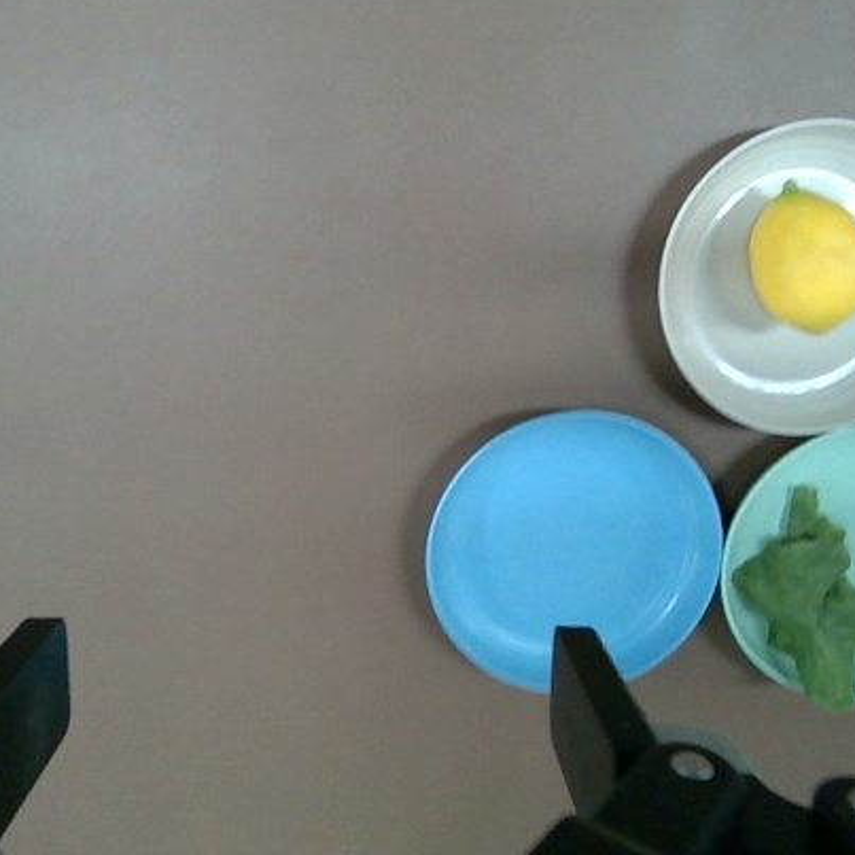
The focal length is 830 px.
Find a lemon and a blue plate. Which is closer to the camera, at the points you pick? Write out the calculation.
Lemon: at (807, 245), depth ≈ 47.3 cm
Blue plate: at (580, 520), depth ≈ 55.5 cm
Comparison: 47.3 < 55.5
Closer: lemon
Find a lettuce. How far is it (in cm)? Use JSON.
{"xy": [796, 584], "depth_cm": 54.4}
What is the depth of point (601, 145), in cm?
52.1
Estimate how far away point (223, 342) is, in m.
0.538
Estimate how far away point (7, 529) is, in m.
0.557
